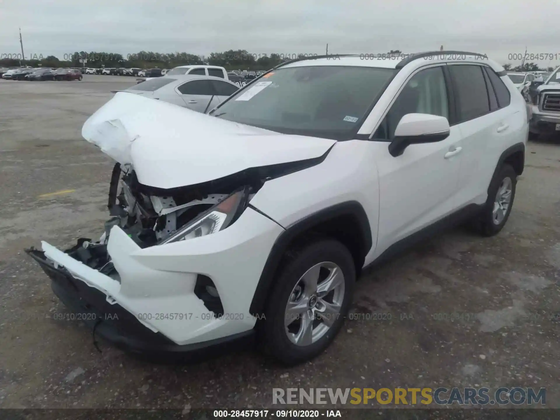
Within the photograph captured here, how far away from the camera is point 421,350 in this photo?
9.25 feet

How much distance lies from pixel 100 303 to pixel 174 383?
706 mm

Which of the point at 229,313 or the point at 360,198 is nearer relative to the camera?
the point at 229,313

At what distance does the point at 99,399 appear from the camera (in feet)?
7.80

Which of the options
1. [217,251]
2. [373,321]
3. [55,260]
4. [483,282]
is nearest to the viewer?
[217,251]

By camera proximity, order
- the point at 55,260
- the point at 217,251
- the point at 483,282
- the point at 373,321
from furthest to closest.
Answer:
the point at 483,282 > the point at 373,321 > the point at 55,260 > the point at 217,251

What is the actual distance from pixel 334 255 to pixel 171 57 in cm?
6424

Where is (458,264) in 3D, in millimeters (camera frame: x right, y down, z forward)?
(1641, 500, 4000)

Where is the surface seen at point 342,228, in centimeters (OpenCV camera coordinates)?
(38, 11, 265)

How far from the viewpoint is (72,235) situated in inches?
173

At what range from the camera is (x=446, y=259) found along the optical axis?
13.4 feet

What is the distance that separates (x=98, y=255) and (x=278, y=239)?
1.29 m

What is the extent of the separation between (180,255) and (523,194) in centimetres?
575

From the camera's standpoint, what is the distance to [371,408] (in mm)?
2375

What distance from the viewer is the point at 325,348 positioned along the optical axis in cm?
274

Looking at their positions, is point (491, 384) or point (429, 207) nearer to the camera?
point (491, 384)

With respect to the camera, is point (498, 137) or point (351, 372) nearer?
point (351, 372)

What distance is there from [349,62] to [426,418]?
253 cm

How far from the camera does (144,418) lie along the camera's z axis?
2268 mm

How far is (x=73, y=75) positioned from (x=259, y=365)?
169ft

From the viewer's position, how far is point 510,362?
2721 mm

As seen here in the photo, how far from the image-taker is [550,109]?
10.6m

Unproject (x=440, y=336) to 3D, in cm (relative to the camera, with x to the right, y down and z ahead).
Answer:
(109, 86, 296)
